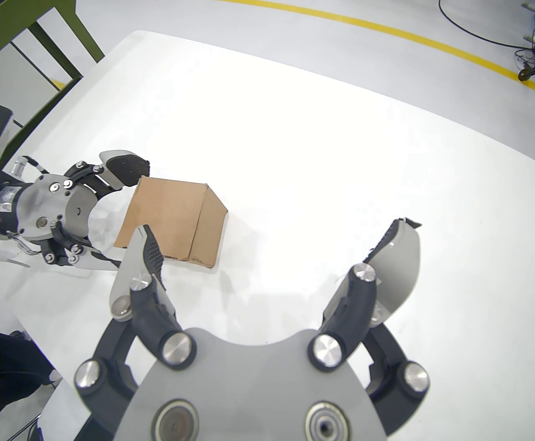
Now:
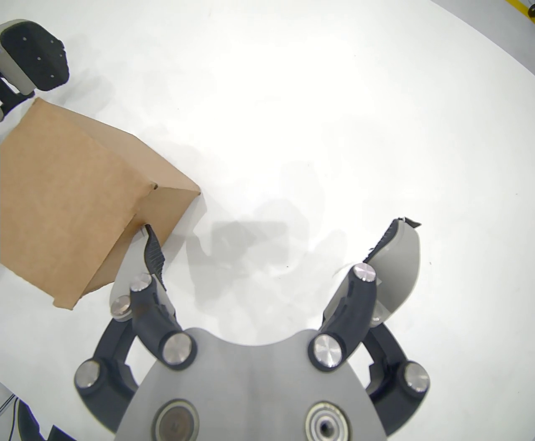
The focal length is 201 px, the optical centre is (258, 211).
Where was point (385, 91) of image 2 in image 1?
[364, 157]
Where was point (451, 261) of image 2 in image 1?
[431, 273]
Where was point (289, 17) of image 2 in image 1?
[299, 118]
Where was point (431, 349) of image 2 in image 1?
[428, 351]
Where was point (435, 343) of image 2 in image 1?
[430, 346]
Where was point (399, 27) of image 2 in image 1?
[372, 117]
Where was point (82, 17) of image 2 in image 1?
[174, 117]
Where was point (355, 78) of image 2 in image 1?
[343, 151]
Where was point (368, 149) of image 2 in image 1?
[354, 193]
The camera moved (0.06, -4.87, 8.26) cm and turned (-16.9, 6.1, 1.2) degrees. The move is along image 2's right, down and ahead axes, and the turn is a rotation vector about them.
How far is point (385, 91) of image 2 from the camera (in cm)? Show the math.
Match in image 1: (364, 157)
Lens distortion: too large to triangulate
Depth by eye ≈ 18.1 cm
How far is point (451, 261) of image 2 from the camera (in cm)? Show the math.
Match in image 1: (431, 273)
Lens distortion: too large to triangulate
Depth by eye ≈ 17.5 cm
